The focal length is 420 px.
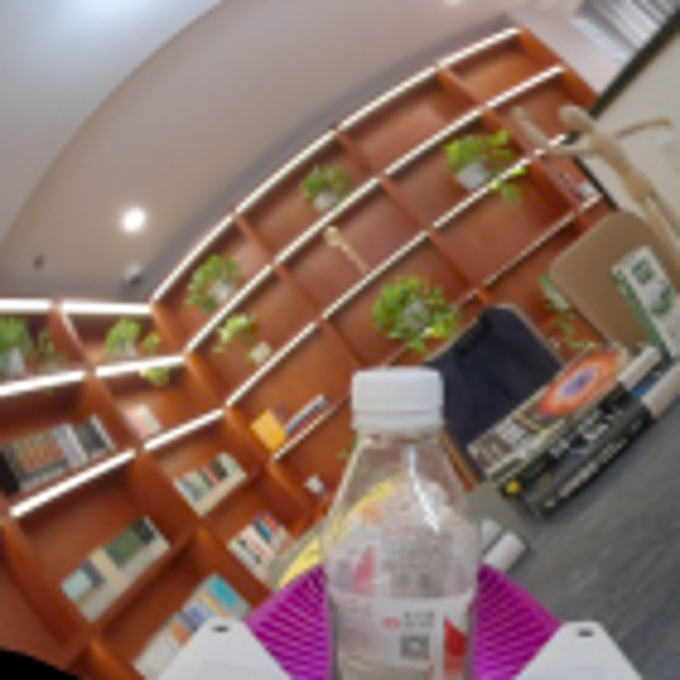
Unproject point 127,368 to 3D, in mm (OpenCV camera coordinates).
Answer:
(-1137, 117, 2038)

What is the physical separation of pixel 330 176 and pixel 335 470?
180.2cm

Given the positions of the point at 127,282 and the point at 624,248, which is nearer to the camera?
the point at 624,248

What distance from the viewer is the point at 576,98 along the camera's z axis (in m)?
2.199

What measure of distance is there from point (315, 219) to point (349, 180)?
0.319 metres

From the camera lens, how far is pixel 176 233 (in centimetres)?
251.8

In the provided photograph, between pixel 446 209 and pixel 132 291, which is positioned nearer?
pixel 446 209

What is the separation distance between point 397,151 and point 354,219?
534 mm

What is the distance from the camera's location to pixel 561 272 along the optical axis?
38.89 inches

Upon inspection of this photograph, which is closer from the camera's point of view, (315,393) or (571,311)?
(571,311)

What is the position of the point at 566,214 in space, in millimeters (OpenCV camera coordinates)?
(1313, -797, 2190)

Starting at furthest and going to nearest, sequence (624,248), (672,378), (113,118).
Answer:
1. (113,118)
2. (624,248)
3. (672,378)

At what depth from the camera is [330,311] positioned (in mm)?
2450

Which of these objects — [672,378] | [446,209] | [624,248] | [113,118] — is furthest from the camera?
[446,209]

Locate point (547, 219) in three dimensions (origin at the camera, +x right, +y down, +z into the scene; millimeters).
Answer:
(1242, -786, 2316)

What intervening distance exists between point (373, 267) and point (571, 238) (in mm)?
1240

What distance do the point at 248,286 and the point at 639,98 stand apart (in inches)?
86.46

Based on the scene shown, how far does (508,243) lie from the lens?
236.3cm

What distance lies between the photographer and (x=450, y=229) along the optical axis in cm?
242.0

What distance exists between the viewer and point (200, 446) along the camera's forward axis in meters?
2.467

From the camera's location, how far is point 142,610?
4.126 ft

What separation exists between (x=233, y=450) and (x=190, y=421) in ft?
1.733

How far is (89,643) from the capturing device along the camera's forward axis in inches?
30.77
